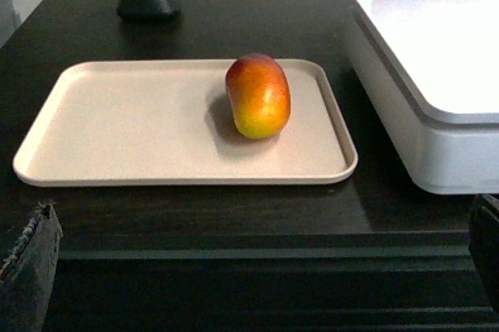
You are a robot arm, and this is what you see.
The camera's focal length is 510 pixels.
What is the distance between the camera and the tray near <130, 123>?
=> It's 0.514 m away.
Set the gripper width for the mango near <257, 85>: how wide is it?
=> About 0.056 m.
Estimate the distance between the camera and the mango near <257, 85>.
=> I'd say 0.468 m.
